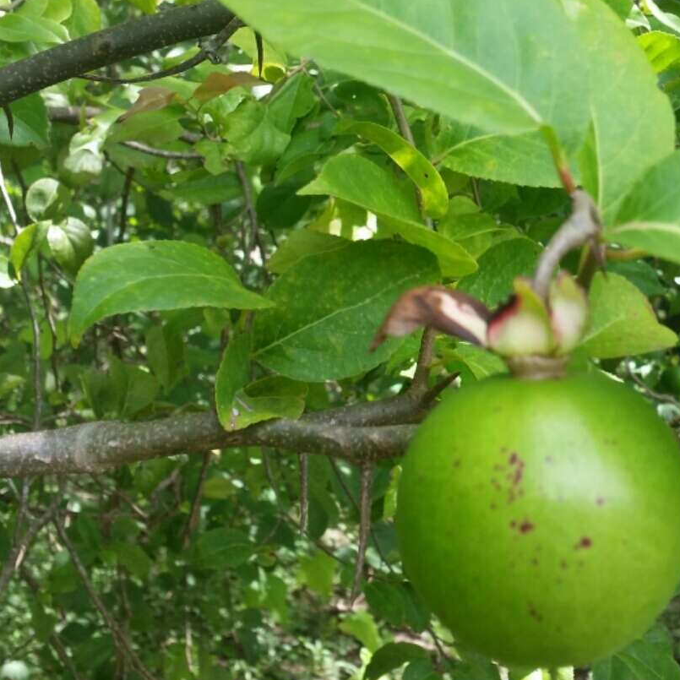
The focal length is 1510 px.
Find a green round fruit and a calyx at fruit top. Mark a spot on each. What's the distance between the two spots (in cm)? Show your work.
Green round fruit: pixel (546, 516), depth ≈ 22.2 cm
Calyx at fruit top: pixel (501, 326), depth ≈ 22.8 cm
Offset across the image ≈ 2.9 cm
Depth offset = 22.8 - 22.2 = 0.6 cm
Total distance = √(offset across the image² + depth offset²) = √(2.9² + 0.6²) = 3.0 cm
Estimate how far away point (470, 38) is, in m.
0.23
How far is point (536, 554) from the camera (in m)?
0.22
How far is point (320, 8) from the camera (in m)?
0.23
